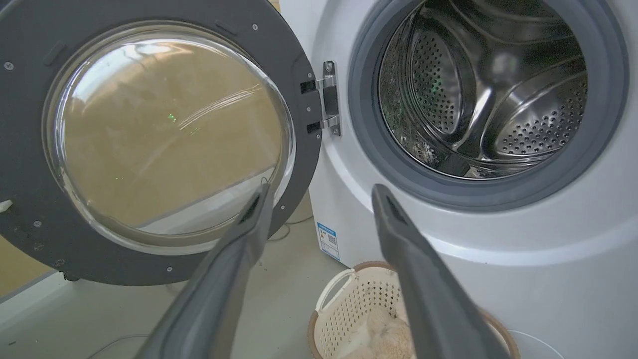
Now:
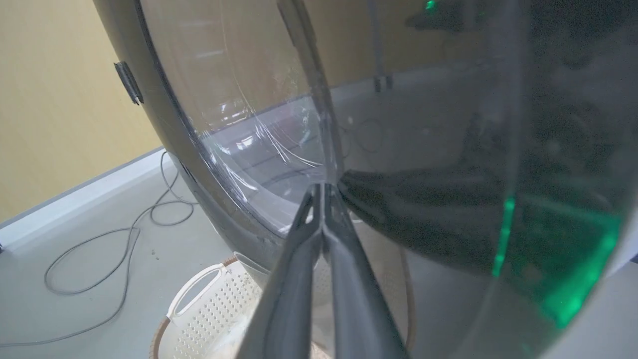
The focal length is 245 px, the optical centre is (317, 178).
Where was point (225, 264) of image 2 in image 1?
[356, 270]
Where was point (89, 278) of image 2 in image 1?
hidden
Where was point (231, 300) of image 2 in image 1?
[353, 308]
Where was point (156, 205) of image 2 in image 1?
hidden
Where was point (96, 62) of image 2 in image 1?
hidden
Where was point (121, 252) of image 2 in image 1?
hidden
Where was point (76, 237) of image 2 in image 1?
hidden
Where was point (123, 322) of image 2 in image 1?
[242, 322]
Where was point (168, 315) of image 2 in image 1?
[317, 309]
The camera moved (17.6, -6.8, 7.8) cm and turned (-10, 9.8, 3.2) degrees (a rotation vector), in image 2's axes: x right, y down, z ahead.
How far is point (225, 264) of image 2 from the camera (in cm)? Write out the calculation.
In image 1: (356, 270)
Lens distortion: small
Without the rotation = (356, 270) rotated by (10, -9.8, -3.2) degrees = (316, 222)
Disparity in x = 316 - 225 = 91 px
Pixels from centre = 316 - 317 = -1 px
Depth = (focal length × move right - pixels from centre × move ahead) / disparity = (245 × 17.6 - (-1) × 7.8) / 91 = (4312 - (-7.8)) / 91 = 4319.8 / 91 = 47.5 cm
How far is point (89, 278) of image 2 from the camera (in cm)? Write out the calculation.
In image 1: hidden, so can't triangulate
Estimated depth ≈ 64.4 cm
